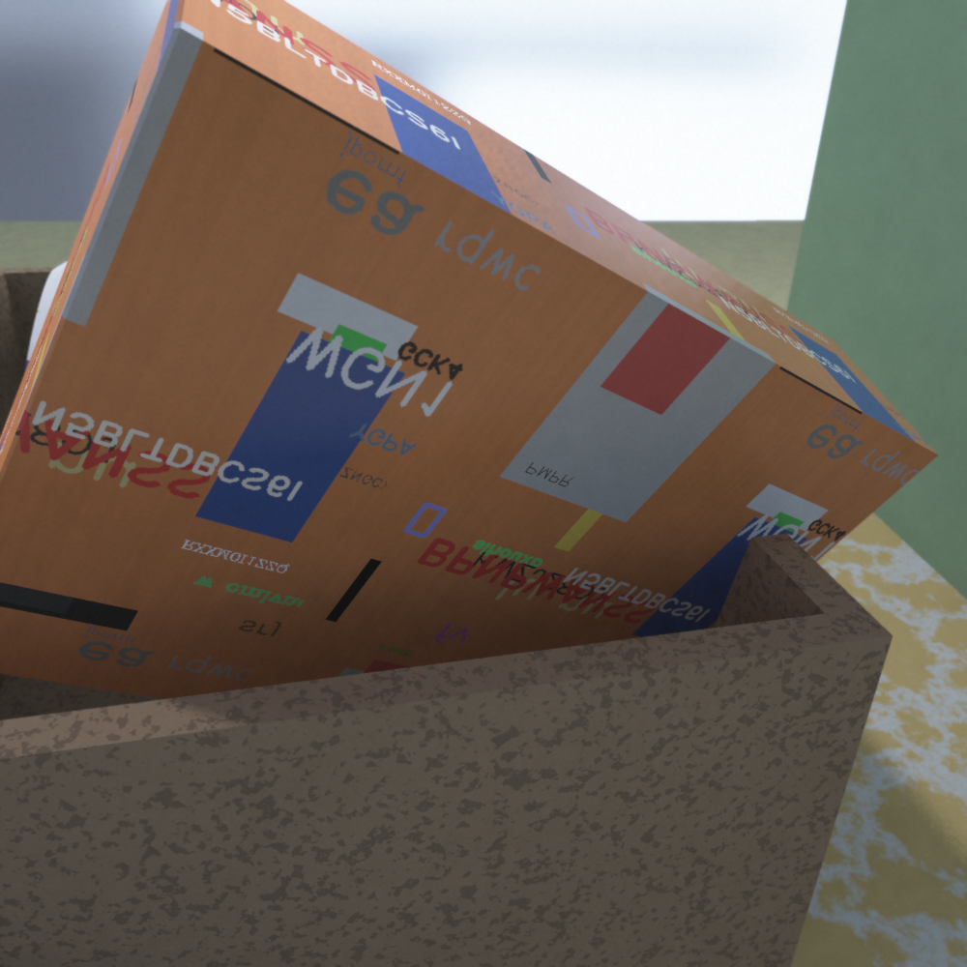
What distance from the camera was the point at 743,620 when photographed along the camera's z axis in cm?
25.1

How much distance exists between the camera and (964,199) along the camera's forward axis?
1.640 feet

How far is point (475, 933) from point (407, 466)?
12.4 cm

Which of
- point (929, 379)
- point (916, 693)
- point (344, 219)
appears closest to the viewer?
point (344, 219)

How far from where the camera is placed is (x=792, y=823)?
0.23 m

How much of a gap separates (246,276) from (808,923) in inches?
12.27

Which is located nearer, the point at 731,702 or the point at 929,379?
the point at 731,702

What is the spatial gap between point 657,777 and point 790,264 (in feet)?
13.65

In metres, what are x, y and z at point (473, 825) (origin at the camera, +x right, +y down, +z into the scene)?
(-0.002, 0.081, 0.201)

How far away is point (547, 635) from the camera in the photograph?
0.25m

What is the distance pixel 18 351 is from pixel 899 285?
21.77 inches

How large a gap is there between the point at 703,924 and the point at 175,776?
15.7 cm

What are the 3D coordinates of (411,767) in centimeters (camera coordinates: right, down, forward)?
(-1.6, 6.3, 18.8)

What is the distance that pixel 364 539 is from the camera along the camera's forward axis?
0.686 ft

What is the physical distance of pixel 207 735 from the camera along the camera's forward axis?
0.17m

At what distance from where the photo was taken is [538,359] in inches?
7.21

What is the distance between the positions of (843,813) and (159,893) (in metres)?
0.29

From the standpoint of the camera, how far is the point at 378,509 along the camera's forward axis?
203 millimetres

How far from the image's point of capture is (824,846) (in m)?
0.24

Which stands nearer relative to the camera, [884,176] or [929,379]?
[929,379]

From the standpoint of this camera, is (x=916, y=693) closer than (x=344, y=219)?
No

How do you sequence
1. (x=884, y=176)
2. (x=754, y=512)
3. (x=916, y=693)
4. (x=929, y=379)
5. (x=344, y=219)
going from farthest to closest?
(x=884, y=176) > (x=929, y=379) > (x=916, y=693) > (x=754, y=512) > (x=344, y=219)

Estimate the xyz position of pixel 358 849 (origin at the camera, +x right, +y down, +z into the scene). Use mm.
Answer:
(-29, 85, 196)
